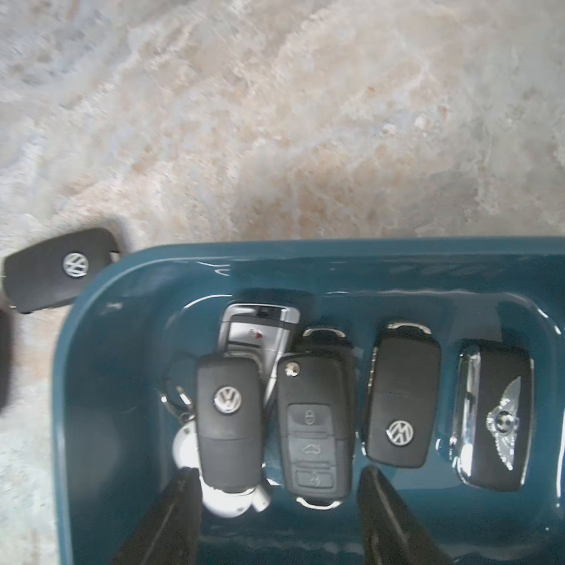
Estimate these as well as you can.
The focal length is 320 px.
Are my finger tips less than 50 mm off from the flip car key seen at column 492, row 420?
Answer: no
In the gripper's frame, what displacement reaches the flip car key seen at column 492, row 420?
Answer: Go 104 mm to the right, 33 mm down and 51 mm forward.
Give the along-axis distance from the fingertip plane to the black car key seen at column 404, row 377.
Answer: 63 mm or so.
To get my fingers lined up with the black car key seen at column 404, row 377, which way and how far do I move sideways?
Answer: Close to 62 mm to the right.
